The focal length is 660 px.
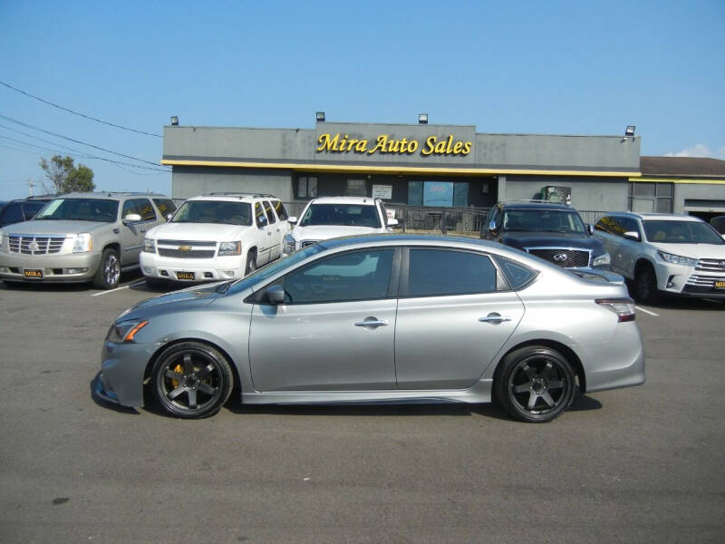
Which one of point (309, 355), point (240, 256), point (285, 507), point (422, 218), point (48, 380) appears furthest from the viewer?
point (422, 218)

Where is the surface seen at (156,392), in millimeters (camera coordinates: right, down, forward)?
(-1742, 1015, 5613)

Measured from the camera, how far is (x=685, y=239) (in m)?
13.2

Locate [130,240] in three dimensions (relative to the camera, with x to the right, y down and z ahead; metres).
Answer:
(-4.90, -0.66, 14.06)

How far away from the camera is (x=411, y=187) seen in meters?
33.4

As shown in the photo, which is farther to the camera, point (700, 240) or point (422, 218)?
point (422, 218)

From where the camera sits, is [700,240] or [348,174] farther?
[348,174]

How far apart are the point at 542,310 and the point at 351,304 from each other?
5.33ft

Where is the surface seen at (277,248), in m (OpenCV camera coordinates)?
(-1.95, -0.53, 15.29)

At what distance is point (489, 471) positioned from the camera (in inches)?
186

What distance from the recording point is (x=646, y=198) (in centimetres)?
3347

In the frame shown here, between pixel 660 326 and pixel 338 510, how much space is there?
8.14 m

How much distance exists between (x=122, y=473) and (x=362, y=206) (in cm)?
1004

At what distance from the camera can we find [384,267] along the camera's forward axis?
18.9 ft

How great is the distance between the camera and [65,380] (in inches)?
267

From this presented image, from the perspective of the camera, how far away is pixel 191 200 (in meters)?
14.1

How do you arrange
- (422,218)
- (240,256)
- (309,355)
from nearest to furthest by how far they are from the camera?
(309,355)
(240,256)
(422,218)

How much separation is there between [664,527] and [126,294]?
10.9 m

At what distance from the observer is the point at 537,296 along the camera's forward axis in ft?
18.7

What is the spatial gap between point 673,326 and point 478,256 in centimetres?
626

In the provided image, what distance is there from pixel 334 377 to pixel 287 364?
16.0 inches

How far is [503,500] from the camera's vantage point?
14.1 ft

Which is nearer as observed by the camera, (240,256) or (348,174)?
(240,256)
